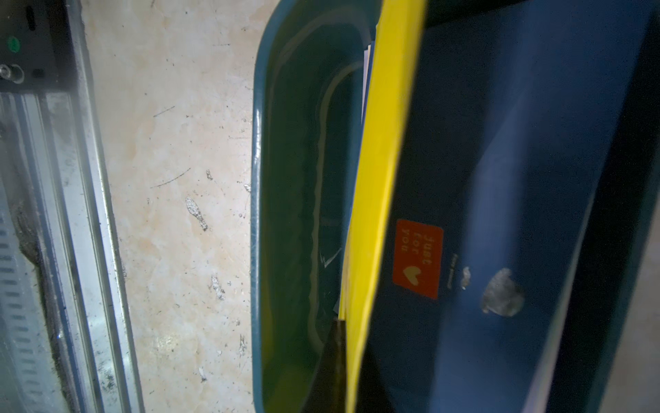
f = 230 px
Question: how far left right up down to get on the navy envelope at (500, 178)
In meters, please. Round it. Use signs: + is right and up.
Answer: [+0.07, +0.05]

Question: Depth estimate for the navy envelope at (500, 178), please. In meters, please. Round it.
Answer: 0.10

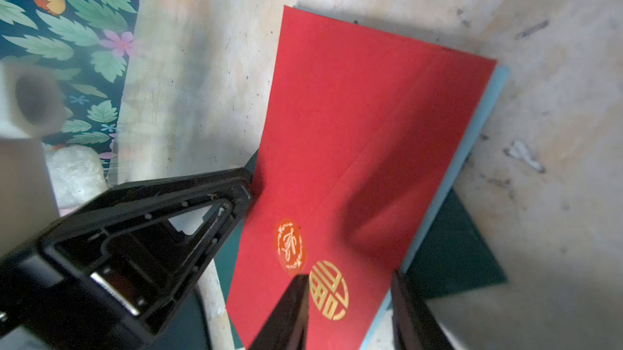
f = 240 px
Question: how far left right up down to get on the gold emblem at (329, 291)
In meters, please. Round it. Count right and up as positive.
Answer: [-0.01, -0.02]

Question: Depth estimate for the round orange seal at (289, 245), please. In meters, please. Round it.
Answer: 0.13

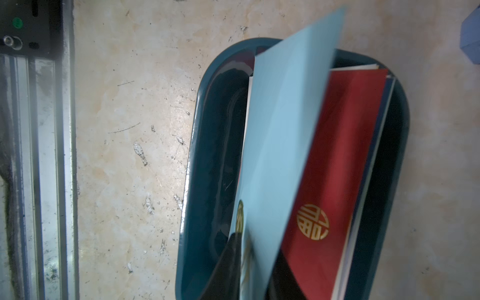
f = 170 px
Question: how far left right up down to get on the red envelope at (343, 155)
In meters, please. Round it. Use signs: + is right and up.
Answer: [+0.06, +0.03]

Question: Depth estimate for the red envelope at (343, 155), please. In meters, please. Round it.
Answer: 0.11

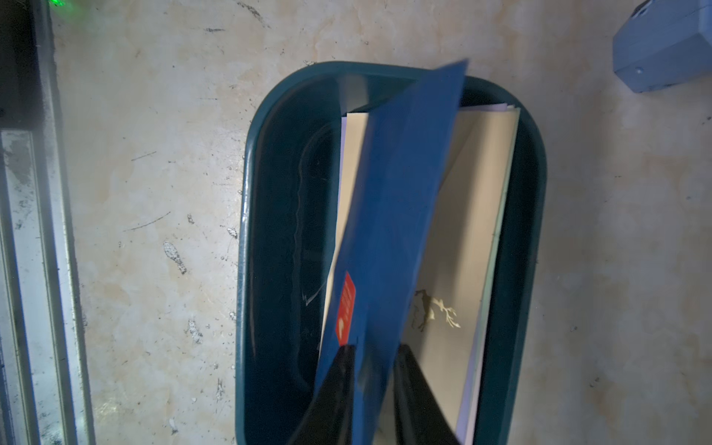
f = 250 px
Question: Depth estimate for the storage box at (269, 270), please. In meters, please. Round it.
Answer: 0.16

